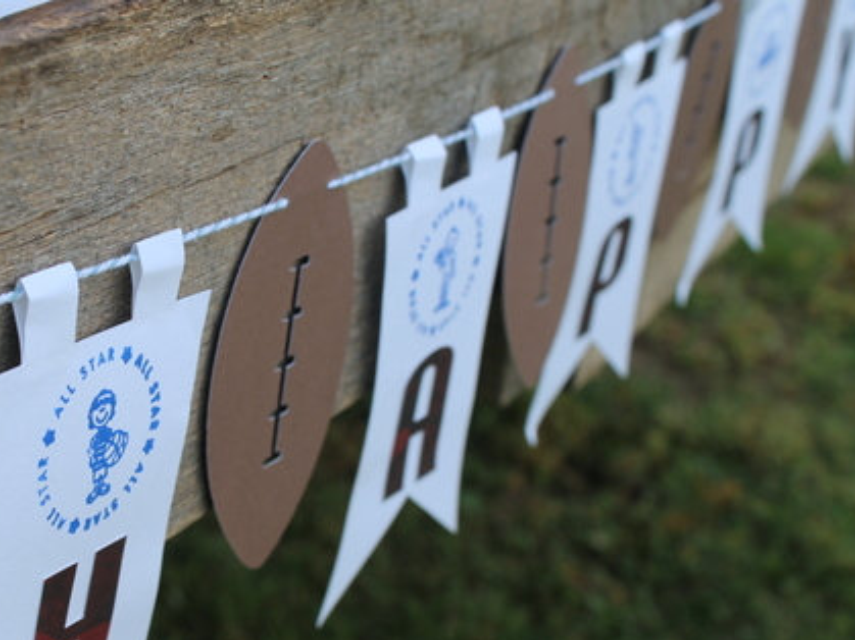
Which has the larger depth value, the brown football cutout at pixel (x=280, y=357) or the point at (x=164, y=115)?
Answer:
The brown football cutout at pixel (x=280, y=357) is further away.
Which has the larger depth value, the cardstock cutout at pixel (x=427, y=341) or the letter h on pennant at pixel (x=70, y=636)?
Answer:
The cardstock cutout is further away.
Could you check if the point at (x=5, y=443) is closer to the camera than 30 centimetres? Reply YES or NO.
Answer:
NO
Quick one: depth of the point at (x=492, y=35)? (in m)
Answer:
0.630 metres from the camera.
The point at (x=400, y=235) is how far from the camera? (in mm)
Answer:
It's about 607 millimetres away.
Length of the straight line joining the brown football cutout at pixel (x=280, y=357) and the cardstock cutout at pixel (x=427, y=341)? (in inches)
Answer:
Estimated: 2.9 inches.
